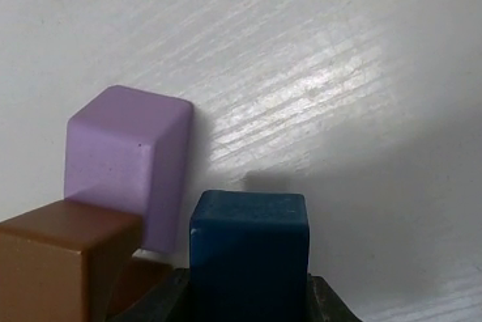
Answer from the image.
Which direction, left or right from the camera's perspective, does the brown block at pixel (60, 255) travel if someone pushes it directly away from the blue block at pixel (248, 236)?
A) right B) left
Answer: B) left
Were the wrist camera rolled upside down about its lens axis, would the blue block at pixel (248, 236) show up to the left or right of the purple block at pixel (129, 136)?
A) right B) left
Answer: B) left
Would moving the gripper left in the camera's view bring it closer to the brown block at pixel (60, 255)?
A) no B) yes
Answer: B) yes
